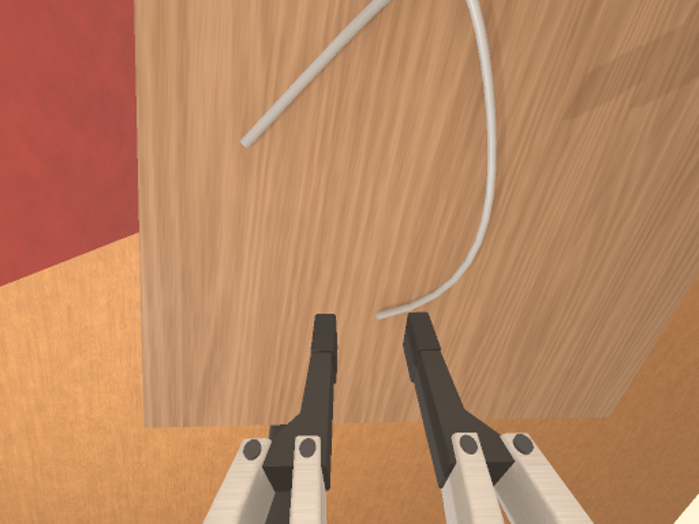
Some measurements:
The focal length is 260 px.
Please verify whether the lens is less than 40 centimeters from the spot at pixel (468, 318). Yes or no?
yes
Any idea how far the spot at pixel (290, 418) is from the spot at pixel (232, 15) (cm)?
33.4
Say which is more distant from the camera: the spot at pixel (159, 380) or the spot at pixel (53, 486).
spot at pixel (53, 486)
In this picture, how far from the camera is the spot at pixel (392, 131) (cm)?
20.2
